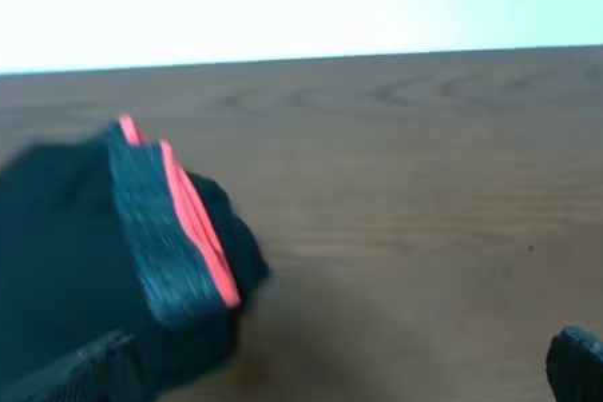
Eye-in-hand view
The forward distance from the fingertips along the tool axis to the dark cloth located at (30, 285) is 124 mm.
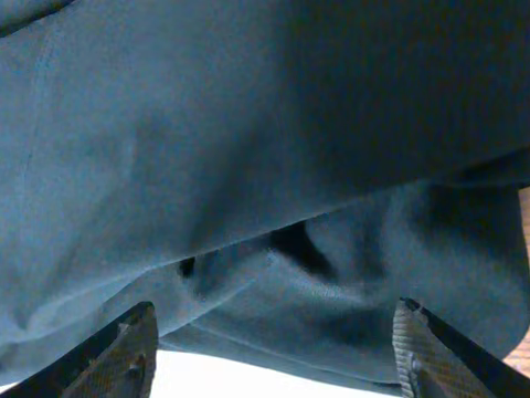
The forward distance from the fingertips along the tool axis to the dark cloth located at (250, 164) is 56 mm.
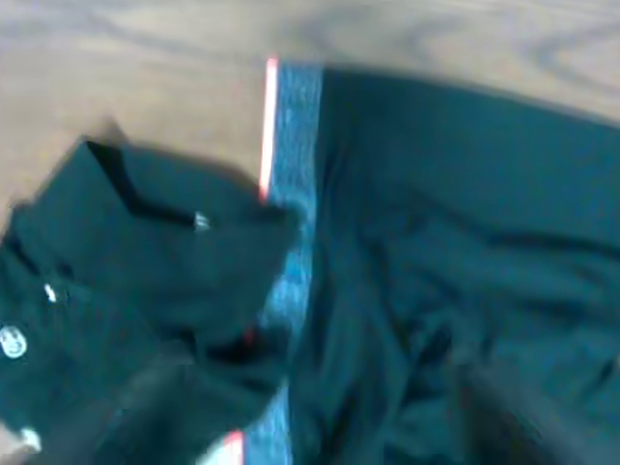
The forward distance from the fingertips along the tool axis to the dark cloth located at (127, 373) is 129 mm.
